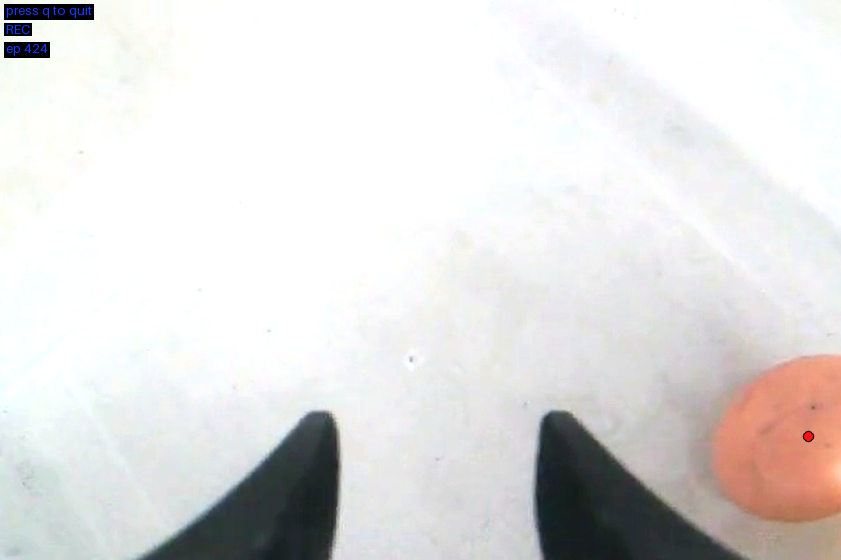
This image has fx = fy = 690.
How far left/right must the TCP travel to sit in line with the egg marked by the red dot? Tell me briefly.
Something like 10.1 cm to the right.
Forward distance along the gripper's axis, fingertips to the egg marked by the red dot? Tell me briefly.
Estimated 6.1 cm.
